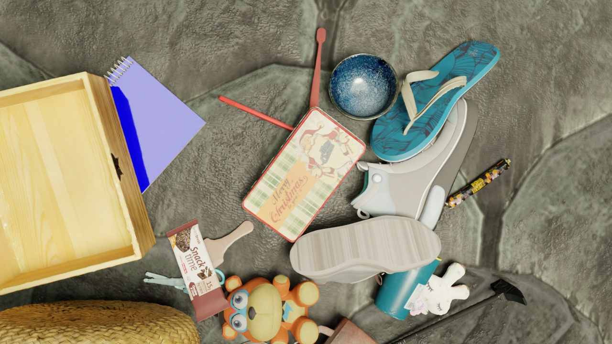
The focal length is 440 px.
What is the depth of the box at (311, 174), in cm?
72.1
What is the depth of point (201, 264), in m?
0.696
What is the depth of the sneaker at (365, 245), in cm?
71.9
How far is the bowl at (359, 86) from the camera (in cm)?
74.2
